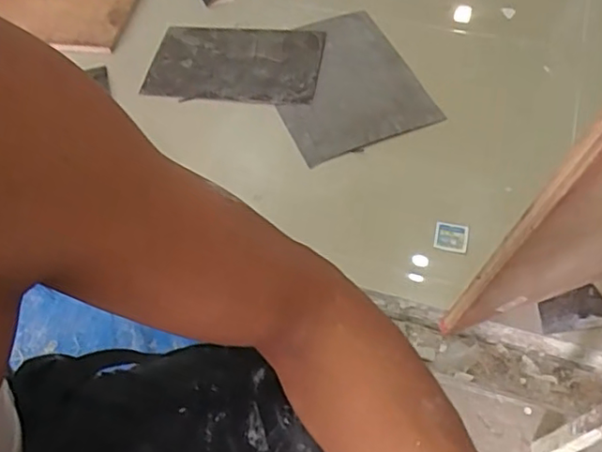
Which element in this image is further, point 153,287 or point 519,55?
point 519,55

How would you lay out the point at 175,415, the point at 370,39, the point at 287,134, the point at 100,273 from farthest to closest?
1. the point at 370,39
2. the point at 287,134
3. the point at 175,415
4. the point at 100,273

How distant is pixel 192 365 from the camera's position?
46.9 cm

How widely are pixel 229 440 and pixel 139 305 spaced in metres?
0.169

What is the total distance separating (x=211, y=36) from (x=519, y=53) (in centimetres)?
63.0

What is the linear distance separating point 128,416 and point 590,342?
2.158 ft

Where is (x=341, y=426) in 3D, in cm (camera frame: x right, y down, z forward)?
(2.3, 11.5, 34.6)

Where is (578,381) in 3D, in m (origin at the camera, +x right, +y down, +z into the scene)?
(0.388, 0.218, 0.846)

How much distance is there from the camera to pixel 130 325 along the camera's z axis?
0.891 m

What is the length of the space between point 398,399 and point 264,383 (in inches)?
4.98

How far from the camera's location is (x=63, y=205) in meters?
0.217

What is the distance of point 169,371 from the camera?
474 millimetres

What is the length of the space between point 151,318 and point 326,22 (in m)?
1.040

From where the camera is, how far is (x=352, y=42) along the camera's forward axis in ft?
3.955

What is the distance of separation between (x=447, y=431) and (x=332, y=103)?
0.857m

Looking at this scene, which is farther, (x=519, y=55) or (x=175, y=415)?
(x=519, y=55)

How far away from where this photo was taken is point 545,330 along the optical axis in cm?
85.1

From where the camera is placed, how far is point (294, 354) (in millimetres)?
359

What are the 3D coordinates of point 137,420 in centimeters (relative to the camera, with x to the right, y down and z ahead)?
(-12.1, 14.3, 44.5)

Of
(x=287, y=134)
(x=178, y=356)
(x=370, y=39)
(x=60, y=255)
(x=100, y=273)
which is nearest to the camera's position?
(x=60, y=255)

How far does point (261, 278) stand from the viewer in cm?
32.1

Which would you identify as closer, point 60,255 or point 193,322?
point 60,255

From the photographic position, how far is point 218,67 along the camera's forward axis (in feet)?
3.853
